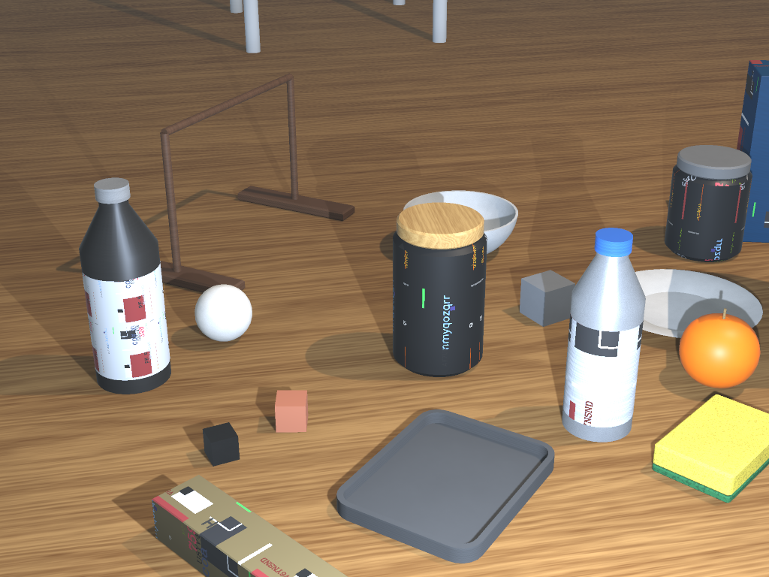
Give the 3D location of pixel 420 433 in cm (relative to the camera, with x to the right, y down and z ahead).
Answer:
(3.1, 12.5, 95.4)

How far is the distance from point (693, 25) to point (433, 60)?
0.643 m

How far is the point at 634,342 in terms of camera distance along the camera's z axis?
91.1 cm

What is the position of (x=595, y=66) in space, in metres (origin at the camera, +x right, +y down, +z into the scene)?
(0.397, -0.417, 2.070)

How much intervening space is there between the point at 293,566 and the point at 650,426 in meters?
0.375

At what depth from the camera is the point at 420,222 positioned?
3.293 ft

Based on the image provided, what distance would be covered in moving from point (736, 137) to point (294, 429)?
3.333ft

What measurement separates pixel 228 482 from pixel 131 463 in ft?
0.292

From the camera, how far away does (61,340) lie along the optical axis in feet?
3.652

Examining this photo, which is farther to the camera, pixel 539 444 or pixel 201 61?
pixel 201 61

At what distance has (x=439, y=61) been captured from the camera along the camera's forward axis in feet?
6.906

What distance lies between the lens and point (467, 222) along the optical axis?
100.3 cm

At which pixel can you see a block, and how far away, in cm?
[546,297], 112.2 cm

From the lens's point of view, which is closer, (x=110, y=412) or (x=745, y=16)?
(x=110, y=412)

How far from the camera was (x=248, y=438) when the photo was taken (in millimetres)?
953

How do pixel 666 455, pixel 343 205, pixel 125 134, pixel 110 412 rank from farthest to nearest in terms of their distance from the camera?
pixel 125 134, pixel 343 205, pixel 110 412, pixel 666 455

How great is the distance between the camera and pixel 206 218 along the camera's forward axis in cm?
140.4

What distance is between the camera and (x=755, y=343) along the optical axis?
3.272ft

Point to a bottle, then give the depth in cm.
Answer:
[124,294], 97.6 cm
